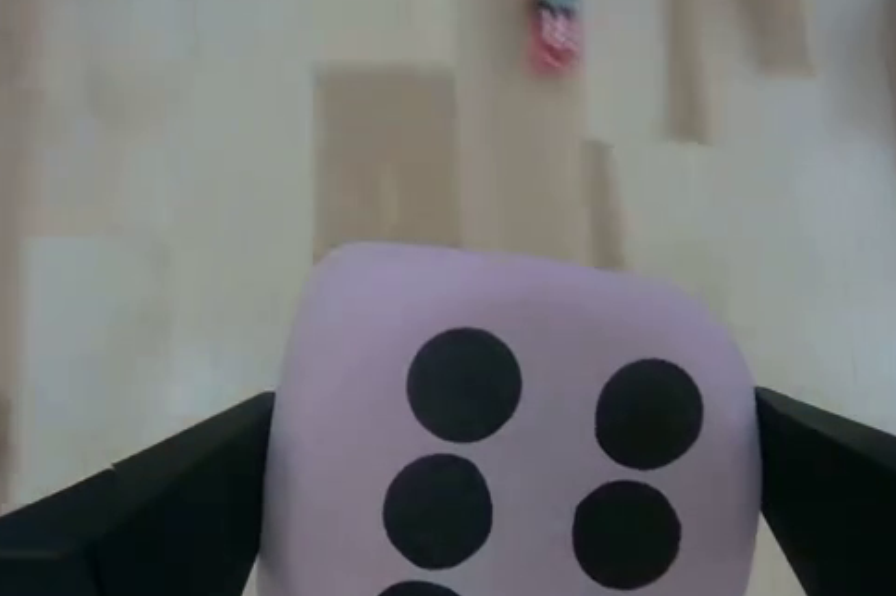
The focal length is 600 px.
the pink die at [511, 480] fingertip range: 22 millimetres
